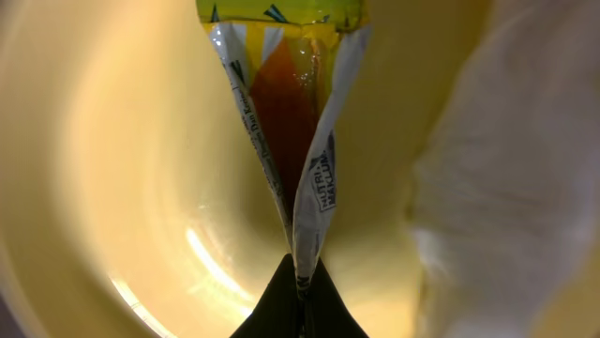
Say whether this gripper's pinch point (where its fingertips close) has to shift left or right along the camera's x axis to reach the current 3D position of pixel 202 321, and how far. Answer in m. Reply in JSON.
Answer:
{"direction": "left", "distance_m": 0.035}

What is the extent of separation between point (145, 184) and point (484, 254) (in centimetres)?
11.6

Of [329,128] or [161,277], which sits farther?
[161,277]

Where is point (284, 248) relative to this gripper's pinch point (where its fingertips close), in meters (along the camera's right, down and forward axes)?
(-0.004, -0.007, 0.011)

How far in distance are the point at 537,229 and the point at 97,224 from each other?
144mm

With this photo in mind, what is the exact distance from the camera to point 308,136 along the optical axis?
0.269 feet

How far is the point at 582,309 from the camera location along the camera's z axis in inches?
3.61

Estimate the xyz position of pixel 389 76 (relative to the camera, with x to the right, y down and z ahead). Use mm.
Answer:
(28, -28, 94)

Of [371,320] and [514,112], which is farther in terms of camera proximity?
[371,320]

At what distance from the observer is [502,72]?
0.088m

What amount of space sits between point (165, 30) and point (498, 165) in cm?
10.9

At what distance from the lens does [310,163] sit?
7.9cm

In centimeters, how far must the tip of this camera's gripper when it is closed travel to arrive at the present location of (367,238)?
2.8

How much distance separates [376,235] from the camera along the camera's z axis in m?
0.105

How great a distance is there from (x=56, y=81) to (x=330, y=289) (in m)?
0.094

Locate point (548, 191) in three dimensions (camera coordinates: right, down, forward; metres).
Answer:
(0.076, 0.007, 0.091)

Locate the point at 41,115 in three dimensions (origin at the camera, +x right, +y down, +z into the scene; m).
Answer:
(-0.074, -0.015, 0.088)

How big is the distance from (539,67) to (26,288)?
6.77 inches

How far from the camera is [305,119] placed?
0.265ft

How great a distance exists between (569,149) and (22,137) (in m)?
0.159

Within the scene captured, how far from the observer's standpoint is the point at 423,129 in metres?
0.096

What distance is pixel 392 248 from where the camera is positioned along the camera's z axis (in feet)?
0.346

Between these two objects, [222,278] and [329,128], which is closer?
[329,128]

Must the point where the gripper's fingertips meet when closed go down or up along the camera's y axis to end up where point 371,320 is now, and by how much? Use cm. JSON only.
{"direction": "down", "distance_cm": 2.1}

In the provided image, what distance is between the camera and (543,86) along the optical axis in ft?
0.286
